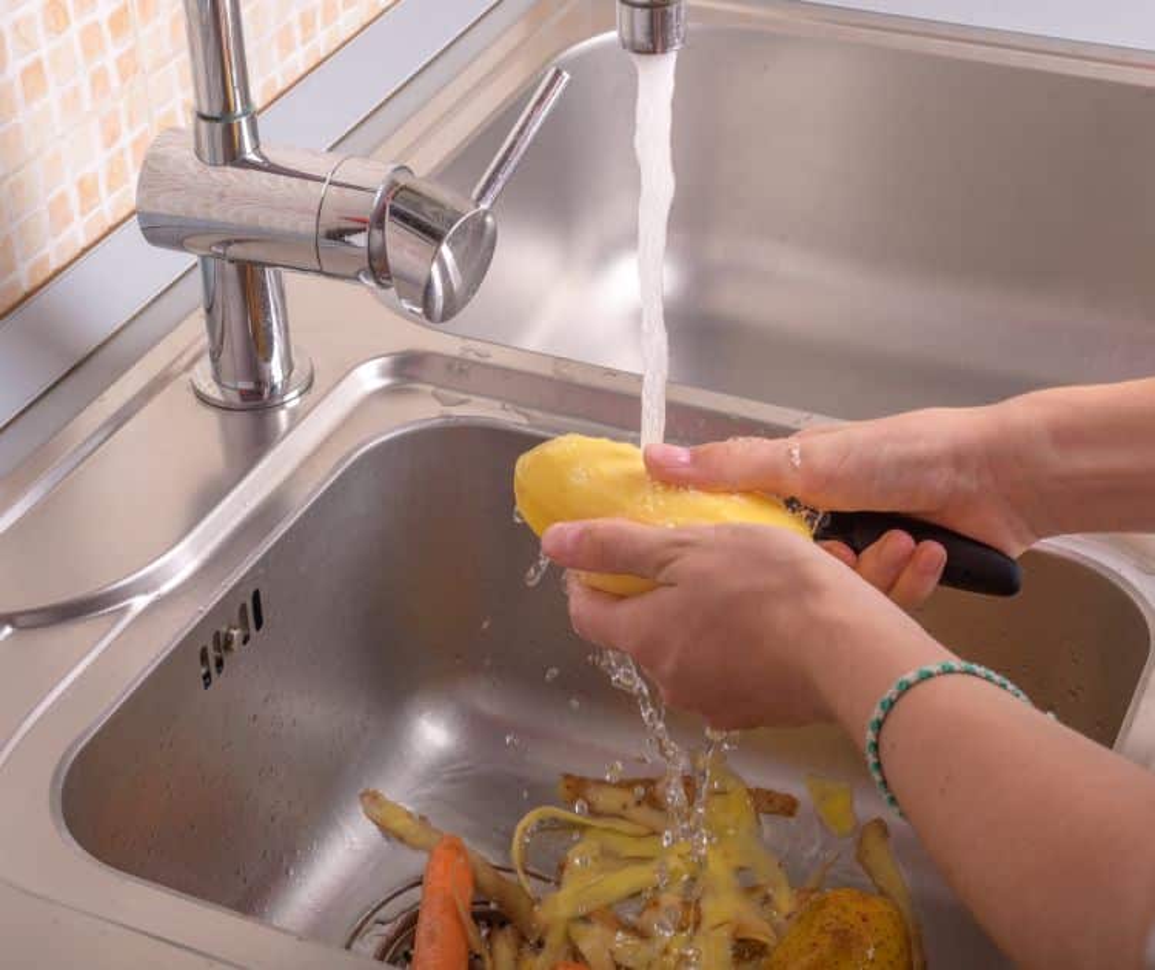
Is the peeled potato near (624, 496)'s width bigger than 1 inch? yes
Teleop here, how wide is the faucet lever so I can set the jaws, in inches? roughly 0.4 inches
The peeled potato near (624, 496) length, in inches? roughly 4.3 inches
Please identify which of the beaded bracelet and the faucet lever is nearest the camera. the beaded bracelet
